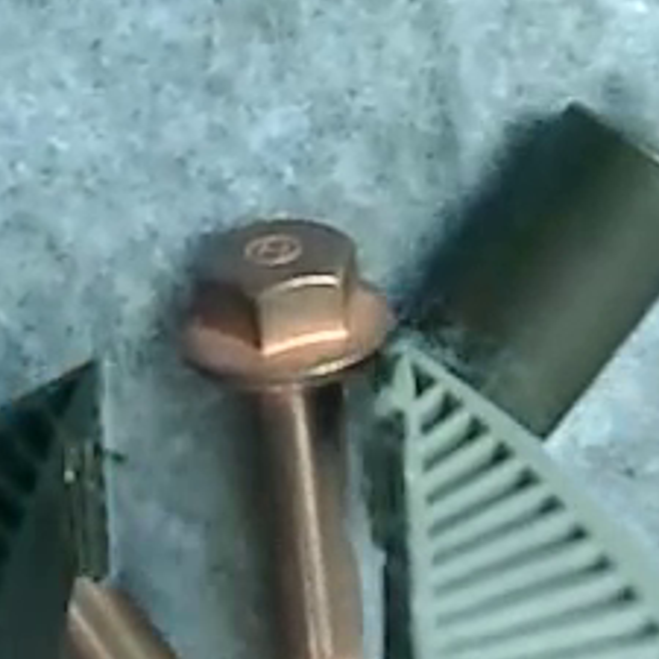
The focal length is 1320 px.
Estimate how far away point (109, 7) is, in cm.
12.3
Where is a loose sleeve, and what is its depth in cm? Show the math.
Pixel: (569, 259)
Edges: (476, 197), (640, 324)
Size in the image = sqrt((640 - 476)**2 + (324 - 197)**2) = 207 px
True size ~ 2.0 cm
Depth = focal length * true size / size in the image = 1320 * 2.0 / 207 = 12.8 cm
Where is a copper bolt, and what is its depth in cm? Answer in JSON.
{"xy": [303, 537], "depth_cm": 13.2}
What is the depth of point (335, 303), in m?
0.121
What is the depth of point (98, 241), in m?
0.128
